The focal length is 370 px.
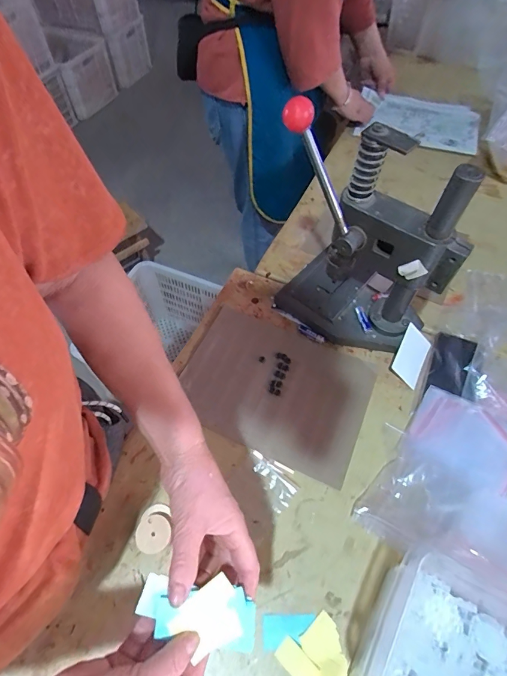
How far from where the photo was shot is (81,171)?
0.885 ft

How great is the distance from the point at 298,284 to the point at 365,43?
0.76 metres

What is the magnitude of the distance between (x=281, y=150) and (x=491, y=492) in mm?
773

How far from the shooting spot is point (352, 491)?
1.631 feet

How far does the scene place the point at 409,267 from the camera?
49.1 cm

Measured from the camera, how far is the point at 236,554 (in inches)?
13.10

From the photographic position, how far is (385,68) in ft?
3.29

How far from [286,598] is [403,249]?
1.488 feet

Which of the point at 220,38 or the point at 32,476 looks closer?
the point at 32,476

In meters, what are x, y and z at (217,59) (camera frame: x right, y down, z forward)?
(-0.076, -0.594, 0.784)

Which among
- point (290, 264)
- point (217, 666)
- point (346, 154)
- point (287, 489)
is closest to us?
point (217, 666)

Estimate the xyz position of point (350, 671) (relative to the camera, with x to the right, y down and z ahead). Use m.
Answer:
(0.103, 0.355, 0.397)

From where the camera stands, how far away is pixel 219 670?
0.40 meters

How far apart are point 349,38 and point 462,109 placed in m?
0.38

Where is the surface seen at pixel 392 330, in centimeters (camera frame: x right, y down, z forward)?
(22.5, -1.2, 60.2)

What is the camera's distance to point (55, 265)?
1.001ft

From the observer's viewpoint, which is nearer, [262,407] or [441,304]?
[262,407]

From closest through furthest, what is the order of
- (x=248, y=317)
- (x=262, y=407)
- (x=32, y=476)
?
(x=32, y=476)
(x=262, y=407)
(x=248, y=317)

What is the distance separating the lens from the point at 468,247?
45.4 cm

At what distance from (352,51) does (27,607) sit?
4.430ft

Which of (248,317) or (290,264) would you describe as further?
(290,264)

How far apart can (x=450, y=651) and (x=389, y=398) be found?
295 millimetres

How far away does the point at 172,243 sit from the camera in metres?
2.15
